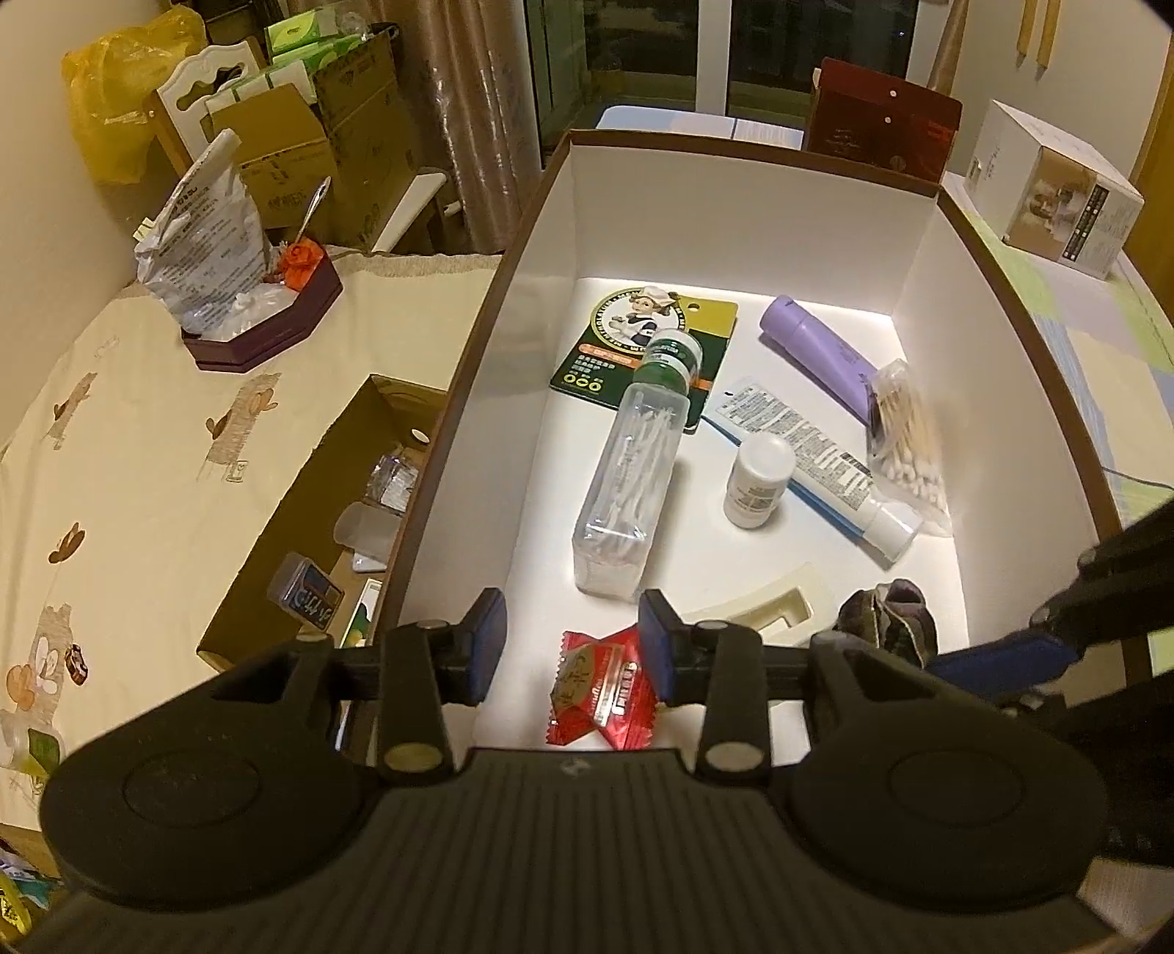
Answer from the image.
Estimate depth: the dark bundled cloth at 890,617. I need it in meters. No need to be exact.
Around 0.17 metres

Give the 3D distance separating the dark bundled cloth at 890,617 and the purple tube at 829,359. I need it in meters. No need to be exact.
Around 0.17 metres

Work out how far the purple tube at 829,359 is from the camera's viewpoint. I need it in meters. No need to be exact.
Around 0.29 metres

How far away does the white bottle at 764,465 sit from the point where this was shot in meters? No need to be exact.
Around 0.22 metres

How about the white bottle at 764,465, does it exceed 0.05 metres across?
No

